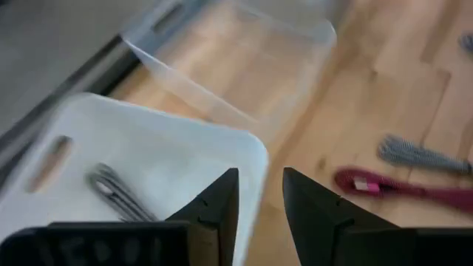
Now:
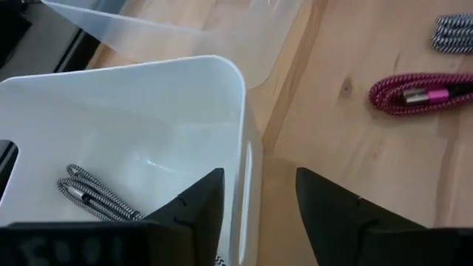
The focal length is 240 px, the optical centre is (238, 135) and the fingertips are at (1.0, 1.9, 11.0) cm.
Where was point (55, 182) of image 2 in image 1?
[86, 175]
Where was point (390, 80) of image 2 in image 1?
[349, 169]
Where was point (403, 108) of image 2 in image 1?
[352, 190]
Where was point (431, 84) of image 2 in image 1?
[370, 179]
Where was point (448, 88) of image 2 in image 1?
[379, 185]
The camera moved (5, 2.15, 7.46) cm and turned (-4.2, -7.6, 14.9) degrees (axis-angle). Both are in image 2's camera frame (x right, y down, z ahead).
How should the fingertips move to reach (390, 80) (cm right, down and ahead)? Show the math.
Match in image 1: (349, 169)
Lens distortion: small
Corrected for the turn = (349, 169) rotated by (4.2, 7.6, -14.9) degrees = (393, 117)
Shift in y = 117 - 80 = 37 px
Pixels from centre = 117 - 135 = -18 px
Depth = (focal length · move down - pixels from centre · move ahead) / shift = (240 · 2.15 - (-18) · 7.46) / 37 = (516 - (-134.28)) / 37 = 650.28 / 37 = 17.6 cm
Right of the camera ≈ 11.3 cm
Down from the camera ≈ -4.1 cm
Offset = (right, down, depth) - fingertips = (11.3, -4.1, 17.6) - (1.0, 1.9, 11.0) = (10.3, -6.0, 6.6) cm
Would closing now pinch that exact spot? no
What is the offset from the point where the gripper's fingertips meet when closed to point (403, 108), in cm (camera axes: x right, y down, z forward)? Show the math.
Match in image 1: (352, 190)
Lens distortion: small
Corrected for the turn = (352, 190) rotated by (4.2, 7.6, -14.9) degrees = (401, 138)
Shift in y = 138 - 108 = 30 px
Pixels from centre = 138 - 135 = 3 px
Depth = (focal length · move down - pixels from centre · move ahead) / shift = (240 · 2.15 - 3 · 7.46) / 30 = (516 - 22.38) / 30 = 493.62 / 30 = 16.5 cm
Right of the camera ≈ 11.5 cm
Down from the camera ≈ -1.8 cm
Offset = (right, down, depth) - fingertips = (11.5, -1.8, 16.5) - (1.0, 1.9, 11.0) = (10.5, -3.7, 5.5) cm
Would closing now pinch that exact spot? no
